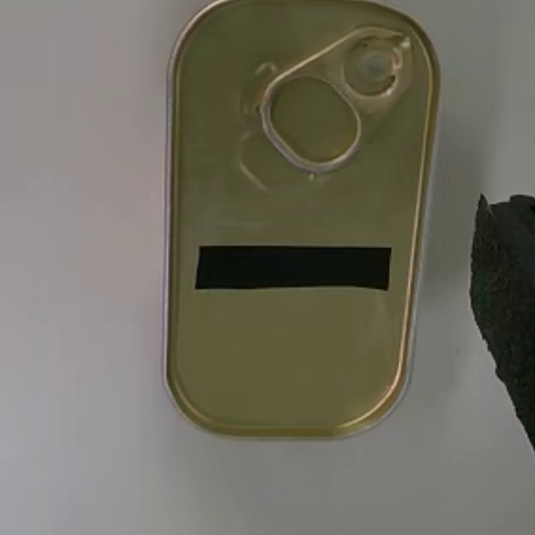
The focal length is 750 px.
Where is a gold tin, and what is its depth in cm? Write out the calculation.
Pixel: (301, 93)
Edge pixels: (169, 212), (422, 218)
Size in pixels = √((422 − 169)² + (218 − 212)²) = 253 px
True size ≈ 5.5 cm
Distance from the camera = focal length × true size / size in pixels = 750 × 5.5 / 253 = 16.3 cm
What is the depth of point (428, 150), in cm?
15.8
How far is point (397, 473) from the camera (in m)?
0.24
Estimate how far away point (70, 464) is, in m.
0.23
